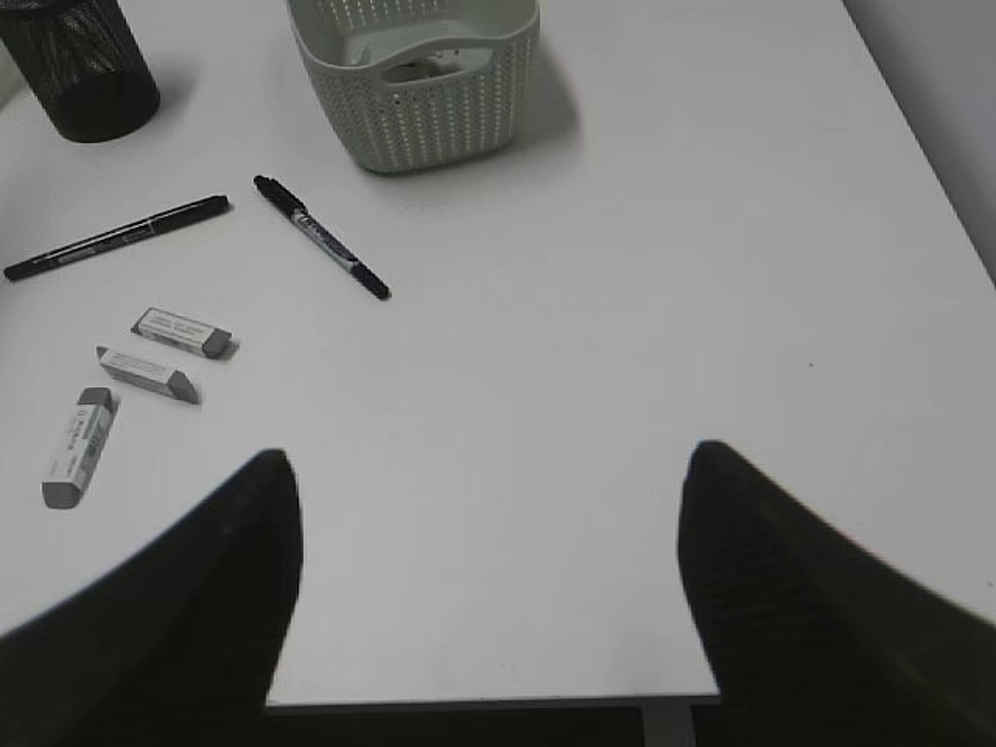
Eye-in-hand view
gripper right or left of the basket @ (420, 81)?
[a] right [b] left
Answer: [a]
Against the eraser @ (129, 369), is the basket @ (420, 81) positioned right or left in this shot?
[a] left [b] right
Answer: [b]
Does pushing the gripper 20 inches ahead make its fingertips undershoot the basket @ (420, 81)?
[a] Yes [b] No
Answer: [b]
